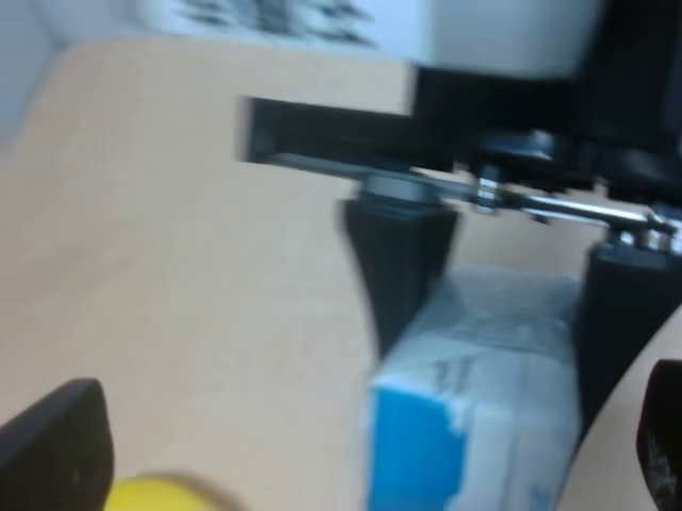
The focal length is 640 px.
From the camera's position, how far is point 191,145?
1.835ft

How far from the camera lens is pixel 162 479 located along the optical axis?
1.252 feet

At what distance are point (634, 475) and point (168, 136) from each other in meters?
0.441

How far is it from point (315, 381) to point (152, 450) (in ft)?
0.354

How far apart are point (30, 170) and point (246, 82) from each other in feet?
0.670

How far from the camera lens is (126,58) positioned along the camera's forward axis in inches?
25.52

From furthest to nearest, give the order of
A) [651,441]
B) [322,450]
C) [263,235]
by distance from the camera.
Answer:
[263,235], [322,450], [651,441]

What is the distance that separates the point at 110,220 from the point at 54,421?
1.460ft

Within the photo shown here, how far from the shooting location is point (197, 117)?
579 millimetres

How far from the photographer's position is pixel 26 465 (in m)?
0.095

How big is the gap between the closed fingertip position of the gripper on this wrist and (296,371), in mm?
303

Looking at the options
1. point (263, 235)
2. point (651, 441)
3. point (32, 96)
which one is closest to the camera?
point (651, 441)

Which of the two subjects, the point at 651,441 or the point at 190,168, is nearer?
the point at 651,441

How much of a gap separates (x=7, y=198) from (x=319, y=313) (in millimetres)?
298

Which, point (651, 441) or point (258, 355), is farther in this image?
point (258, 355)

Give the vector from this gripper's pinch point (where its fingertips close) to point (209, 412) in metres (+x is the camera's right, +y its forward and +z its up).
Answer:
(-0.091, 0.289, -0.067)

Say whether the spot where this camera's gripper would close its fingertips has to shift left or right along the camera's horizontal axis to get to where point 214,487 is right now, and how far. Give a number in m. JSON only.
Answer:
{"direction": "left", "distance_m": 0.081}

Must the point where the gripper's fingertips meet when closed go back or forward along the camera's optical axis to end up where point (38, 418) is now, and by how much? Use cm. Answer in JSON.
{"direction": "back", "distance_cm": 2.1}

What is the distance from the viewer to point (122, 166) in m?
0.556

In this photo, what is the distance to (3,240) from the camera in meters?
0.518

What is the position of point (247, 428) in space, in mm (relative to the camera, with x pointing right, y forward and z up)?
(-62, 402, -105)

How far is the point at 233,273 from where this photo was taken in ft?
1.554

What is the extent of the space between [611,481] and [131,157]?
0.442 metres

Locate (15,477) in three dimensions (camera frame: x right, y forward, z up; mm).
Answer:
(-47, 92, -31)

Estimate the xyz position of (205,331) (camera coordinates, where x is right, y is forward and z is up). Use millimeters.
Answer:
(-98, 448, -50)

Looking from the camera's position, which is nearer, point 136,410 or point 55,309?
point 136,410

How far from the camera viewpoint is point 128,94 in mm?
613
